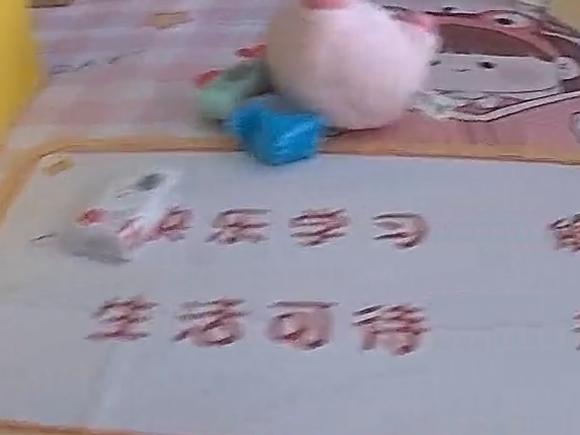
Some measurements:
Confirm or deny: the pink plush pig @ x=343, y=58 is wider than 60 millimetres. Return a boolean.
true

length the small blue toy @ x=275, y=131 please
about 48 millimetres

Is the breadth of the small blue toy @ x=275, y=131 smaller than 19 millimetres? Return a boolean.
false

